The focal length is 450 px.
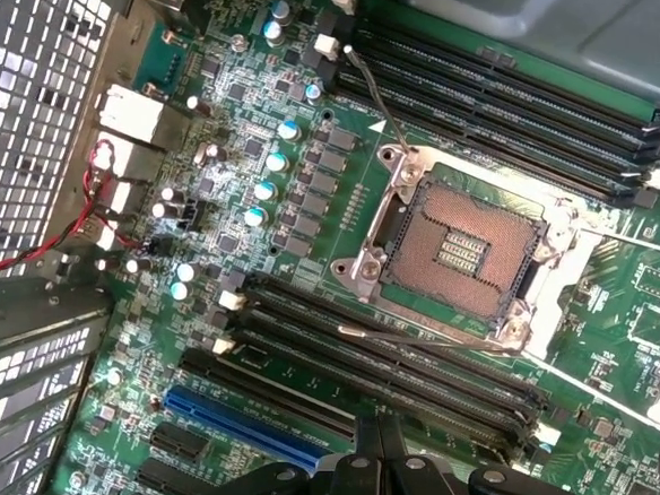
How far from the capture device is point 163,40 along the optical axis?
7.98 inches

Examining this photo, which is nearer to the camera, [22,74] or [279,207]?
[22,74]

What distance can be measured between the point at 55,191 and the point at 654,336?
265 mm

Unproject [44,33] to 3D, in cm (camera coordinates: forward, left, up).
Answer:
(14.8, 9.4, 7.0)

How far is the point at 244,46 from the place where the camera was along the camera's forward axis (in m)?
0.21

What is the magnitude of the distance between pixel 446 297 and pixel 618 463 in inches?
4.39

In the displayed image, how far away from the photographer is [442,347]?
0.661ft

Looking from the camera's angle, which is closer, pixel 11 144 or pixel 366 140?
pixel 11 144

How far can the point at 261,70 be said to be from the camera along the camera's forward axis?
0.677 ft

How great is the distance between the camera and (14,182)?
0.522 ft

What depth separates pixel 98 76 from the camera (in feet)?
0.58

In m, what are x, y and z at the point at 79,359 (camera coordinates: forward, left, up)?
(0.209, 0.118, -0.053)

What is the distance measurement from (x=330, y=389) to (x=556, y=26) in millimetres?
173

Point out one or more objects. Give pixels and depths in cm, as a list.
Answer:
- open processor socket (465, 246): 20.1 cm

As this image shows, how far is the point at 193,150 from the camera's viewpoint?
0.693 feet

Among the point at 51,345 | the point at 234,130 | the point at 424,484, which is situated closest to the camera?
the point at 424,484

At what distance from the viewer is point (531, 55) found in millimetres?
192

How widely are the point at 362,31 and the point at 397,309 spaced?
125mm
